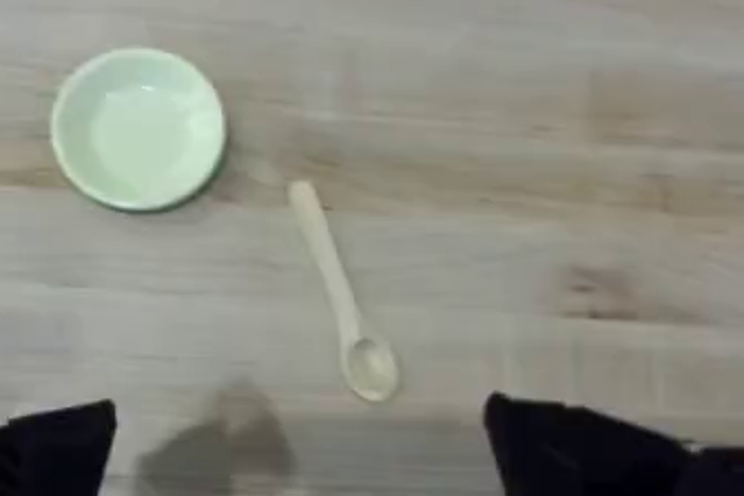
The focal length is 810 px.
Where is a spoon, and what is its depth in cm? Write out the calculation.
Location: (342, 293)
Endpoints: (286, 192), (385, 399)
Size in the image = sqrt((385 - 286)^2 + (399 - 192)^2) = 229 px
True size: about 10.9 cm
Distance from the camera = focal length * true size / size in the image = 810 * 10.9 / 229 = 38.6 cm
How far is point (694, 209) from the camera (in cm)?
40.7
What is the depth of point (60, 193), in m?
0.38
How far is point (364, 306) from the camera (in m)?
0.38
